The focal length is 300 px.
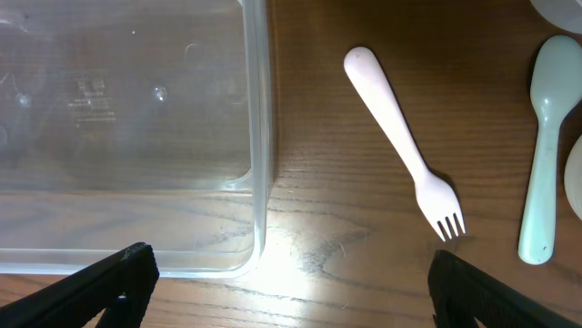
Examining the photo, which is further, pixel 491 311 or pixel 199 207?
pixel 199 207

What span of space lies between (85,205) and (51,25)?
0.482 feet

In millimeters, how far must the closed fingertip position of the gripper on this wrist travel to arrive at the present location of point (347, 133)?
144

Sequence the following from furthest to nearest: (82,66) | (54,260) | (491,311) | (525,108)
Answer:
(54,260)
(82,66)
(525,108)
(491,311)

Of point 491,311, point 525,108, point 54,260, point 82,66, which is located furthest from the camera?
point 54,260

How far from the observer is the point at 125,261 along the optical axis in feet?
0.272

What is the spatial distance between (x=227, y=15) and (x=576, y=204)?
0.273 m

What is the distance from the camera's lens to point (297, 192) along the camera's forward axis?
23.4 cm

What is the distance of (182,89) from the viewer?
22.6 centimetres

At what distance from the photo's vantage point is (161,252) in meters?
0.258

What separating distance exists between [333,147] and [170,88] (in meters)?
0.133

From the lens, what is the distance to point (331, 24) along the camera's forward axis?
205mm

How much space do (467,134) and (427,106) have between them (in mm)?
35

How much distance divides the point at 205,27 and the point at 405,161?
0.579 feet

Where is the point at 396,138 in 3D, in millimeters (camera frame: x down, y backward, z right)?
(-17, -213, 78)

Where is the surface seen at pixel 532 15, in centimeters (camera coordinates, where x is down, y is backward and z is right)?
(-9.6, -19.1, 15.9)

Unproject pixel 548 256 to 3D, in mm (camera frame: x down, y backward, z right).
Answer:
(69, -215, 192)

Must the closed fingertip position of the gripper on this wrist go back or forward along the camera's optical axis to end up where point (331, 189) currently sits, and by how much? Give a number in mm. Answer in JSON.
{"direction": "forward", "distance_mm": 135}

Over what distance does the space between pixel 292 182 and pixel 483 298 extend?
17.0cm

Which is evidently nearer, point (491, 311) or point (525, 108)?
point (491, 311)

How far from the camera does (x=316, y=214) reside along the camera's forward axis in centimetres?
23.5

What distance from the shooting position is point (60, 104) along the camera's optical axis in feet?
0.789

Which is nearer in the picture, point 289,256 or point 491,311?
point 491,311

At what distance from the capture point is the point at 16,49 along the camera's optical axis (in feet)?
0.771

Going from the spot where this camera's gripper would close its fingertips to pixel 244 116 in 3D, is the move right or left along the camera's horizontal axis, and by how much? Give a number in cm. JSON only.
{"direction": "left", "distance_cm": 3.3}

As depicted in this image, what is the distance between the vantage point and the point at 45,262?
0.275 meters

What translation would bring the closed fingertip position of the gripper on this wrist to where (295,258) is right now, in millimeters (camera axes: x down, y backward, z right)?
(44, -150, 6)
